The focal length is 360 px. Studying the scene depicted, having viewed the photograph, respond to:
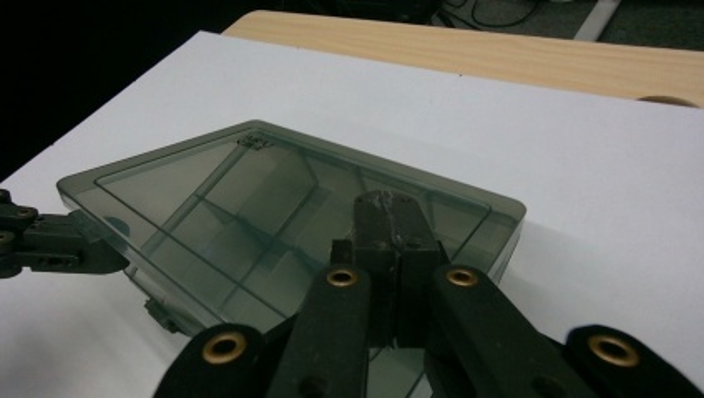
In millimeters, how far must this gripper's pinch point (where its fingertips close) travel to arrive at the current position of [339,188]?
108

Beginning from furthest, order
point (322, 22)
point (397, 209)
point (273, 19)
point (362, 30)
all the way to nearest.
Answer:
1. point (273, 19)
2. point (322, 22)
3. point (362, 30)
4. point (397, 209)

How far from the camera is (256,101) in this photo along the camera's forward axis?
0.37 m

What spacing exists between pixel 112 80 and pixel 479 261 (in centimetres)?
73.0

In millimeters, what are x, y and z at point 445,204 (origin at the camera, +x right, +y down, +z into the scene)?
(50, 4, 191)

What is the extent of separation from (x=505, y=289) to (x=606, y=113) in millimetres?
151

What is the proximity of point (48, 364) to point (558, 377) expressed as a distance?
1.045 feet

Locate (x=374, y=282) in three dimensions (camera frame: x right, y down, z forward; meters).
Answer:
(0.005, 0.019, 0.079)

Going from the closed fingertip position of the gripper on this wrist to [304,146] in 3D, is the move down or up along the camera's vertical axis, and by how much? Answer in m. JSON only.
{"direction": "up", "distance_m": 0.041}

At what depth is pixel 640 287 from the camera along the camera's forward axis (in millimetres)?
180

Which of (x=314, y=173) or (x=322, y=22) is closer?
(x=314, y=173)

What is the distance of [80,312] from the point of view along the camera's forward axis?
26.5 centimetres

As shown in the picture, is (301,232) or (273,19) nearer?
(301,232)

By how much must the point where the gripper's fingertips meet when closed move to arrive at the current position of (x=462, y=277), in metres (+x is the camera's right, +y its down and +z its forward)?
(0.013, 0.009, -0.041)

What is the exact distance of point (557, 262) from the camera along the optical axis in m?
0.20

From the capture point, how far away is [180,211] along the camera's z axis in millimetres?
189

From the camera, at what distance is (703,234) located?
0.19 meters

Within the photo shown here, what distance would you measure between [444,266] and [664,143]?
0.764 feet

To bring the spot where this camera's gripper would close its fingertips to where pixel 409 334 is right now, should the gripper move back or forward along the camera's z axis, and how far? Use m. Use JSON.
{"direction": "back", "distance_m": 0.031}

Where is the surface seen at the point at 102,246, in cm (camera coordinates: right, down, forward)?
(-11.8, 2.3, 17.0)

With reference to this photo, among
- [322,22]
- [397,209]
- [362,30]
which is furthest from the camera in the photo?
[322,22]

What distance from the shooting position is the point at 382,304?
0.264 feet

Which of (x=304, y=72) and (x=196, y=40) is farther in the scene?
(x=196, y=40)

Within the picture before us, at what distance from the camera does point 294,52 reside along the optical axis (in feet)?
1.35

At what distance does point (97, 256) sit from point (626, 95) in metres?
0.37

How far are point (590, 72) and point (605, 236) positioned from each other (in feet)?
0.59

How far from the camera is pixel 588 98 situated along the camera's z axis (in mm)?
258
